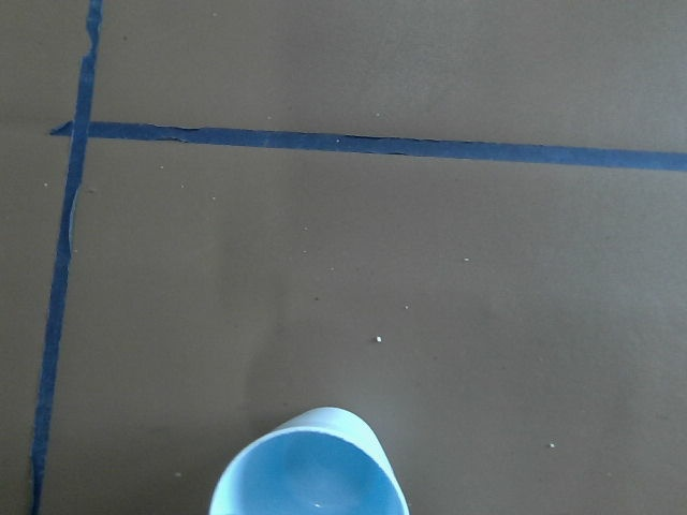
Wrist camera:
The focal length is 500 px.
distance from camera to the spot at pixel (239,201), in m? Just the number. 0.299
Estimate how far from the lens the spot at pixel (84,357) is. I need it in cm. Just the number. 30.0
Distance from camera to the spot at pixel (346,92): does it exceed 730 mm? No
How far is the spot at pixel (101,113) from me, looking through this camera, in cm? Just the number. 31.0
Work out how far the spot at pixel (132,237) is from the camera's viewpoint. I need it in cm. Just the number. 30.2
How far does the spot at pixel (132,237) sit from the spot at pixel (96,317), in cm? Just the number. 5.3
